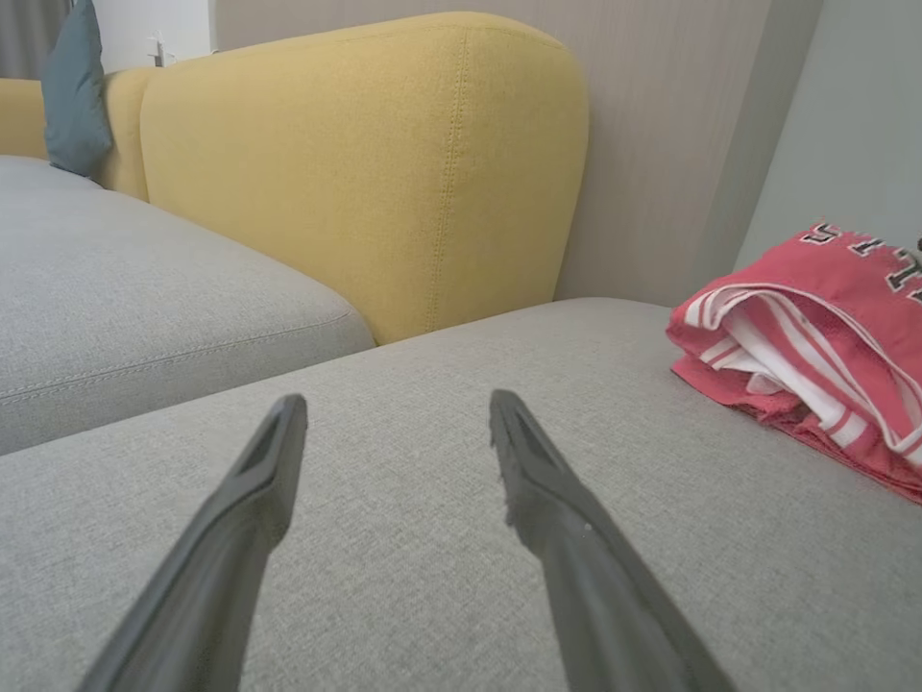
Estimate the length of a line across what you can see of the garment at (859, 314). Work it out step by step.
Physical size ≈ 13.4 cm
Opposite edges: (798, 439), (894, 246)
Size in the image = sqrt((894 - 798)^2 + (439 - 246)^2) = 216 px
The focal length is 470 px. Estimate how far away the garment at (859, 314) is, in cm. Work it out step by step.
Distance = focal length * physical size / size in the image = 470 * 13.4 / 216 = 29.2 cm
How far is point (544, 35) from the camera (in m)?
0.568
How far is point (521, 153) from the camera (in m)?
0.558
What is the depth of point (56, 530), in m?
0.185
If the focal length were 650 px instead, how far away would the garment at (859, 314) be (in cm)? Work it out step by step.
Distance = focal length * physical size / size in the image = 650 * 13.4 / 216 = 40.3 cm
